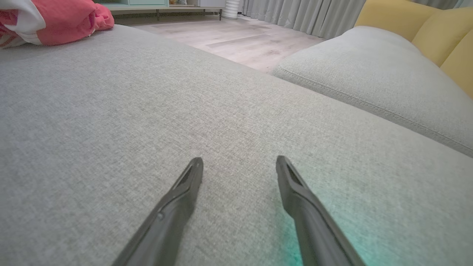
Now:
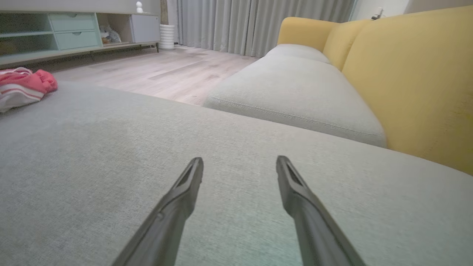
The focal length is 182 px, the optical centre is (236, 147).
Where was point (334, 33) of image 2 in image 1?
[433, 20]
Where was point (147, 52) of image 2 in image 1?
[209, 18]
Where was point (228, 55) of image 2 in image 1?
[292, 32]
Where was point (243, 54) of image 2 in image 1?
[309, 33]
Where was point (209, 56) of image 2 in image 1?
[272, 31]
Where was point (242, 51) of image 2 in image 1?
[309, 29]
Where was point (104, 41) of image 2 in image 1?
[171, 1]
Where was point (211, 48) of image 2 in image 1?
[275, 22]
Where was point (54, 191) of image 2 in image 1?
[58, 158]
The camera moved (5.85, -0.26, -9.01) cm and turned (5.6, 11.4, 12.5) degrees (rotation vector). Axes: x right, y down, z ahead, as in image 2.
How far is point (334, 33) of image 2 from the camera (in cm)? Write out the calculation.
Same point in image 1: (433, 20)
Lens distortion: too large to triangulate
Depth by eye ~ 188.8 cm
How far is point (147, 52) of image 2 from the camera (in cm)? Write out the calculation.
Same point in image 1: (209, 18)
Lens distortion: small
Without the rotation = (209, 18) rotated by (-5.6, -11.4, -12.5) degrees = (147, 48)
Parallax in y = 48 - 52 = -4 px, too small to triangulate
Depth by eye ~ 265.5 cm
